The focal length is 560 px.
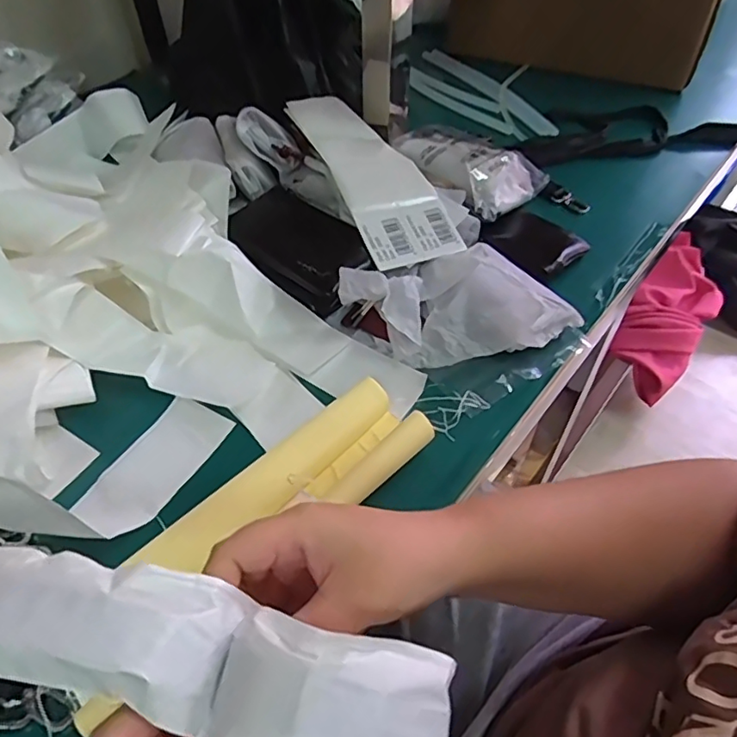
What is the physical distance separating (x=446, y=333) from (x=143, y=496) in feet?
0.908

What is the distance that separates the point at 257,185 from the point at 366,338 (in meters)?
0.220

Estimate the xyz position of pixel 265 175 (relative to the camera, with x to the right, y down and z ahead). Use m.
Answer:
(-0.110, -0.206, 0.602)

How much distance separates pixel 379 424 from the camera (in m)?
0.462

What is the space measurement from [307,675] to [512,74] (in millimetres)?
861

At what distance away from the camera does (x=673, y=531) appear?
1.069 feet

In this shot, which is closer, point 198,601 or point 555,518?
point 198,601

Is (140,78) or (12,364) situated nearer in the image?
(12,364)

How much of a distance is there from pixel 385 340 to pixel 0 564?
335 mm

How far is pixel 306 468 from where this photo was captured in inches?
16.95

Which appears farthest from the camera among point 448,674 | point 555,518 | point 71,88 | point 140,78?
point 140,78

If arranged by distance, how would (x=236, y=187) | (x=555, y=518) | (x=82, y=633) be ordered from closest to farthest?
(x=82, y=633) < (x=555, y=518) < (x=236, y=187)

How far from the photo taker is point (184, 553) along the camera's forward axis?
1.248 feet

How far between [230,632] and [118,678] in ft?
0.150

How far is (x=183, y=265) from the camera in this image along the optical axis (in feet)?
1.596

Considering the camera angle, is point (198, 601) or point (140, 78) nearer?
point (198, 601)

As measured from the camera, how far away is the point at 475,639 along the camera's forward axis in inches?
17.04

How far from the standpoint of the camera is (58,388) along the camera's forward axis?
435 millimetres

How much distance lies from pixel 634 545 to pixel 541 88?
68.6cm

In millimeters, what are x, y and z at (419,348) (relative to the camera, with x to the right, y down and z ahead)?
(44, -17, 487)

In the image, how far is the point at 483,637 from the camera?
43.0 centimetres

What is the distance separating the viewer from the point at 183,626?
228 mm

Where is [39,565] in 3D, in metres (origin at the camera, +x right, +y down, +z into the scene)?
(-0.141, 0.084, 0.242)
